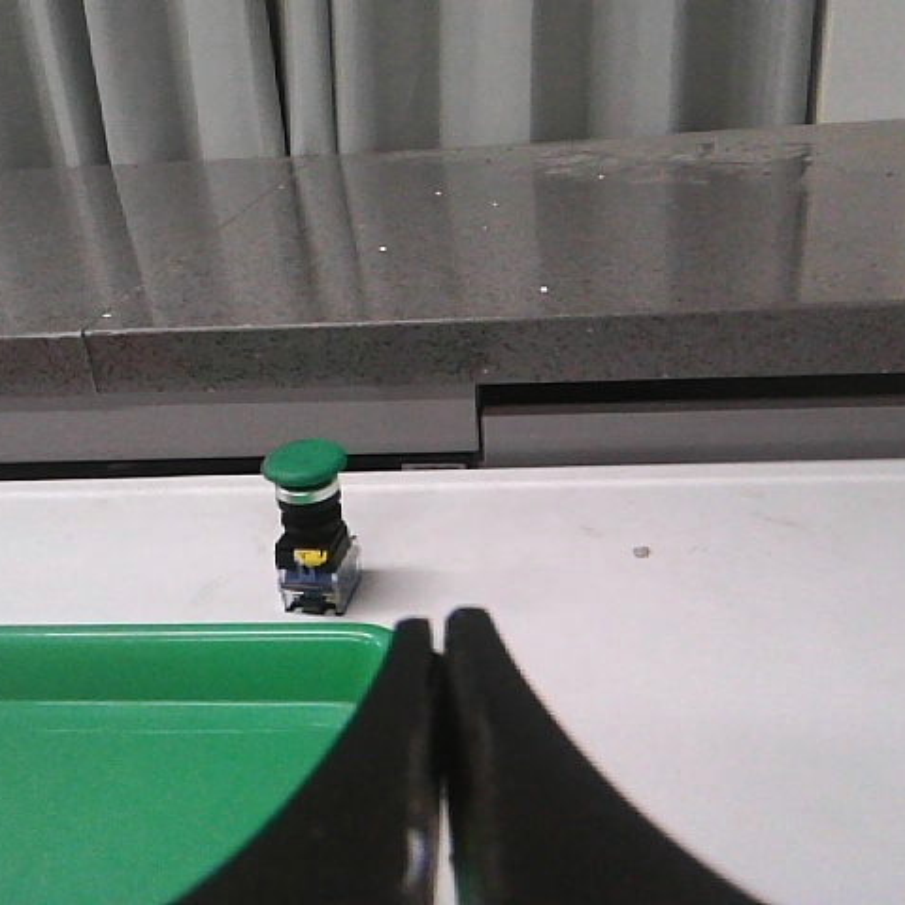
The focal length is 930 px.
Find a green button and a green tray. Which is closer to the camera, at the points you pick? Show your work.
Green button: at (312, 462), depth: about 41.7 cm
Green tray: at (21, 764), depth: about 36.6 cm
Depths: 36.6 < 41.7
Closer to the camera: green tray
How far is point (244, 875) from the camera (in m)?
0.06
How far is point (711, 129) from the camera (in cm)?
102.2
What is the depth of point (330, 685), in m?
0.38
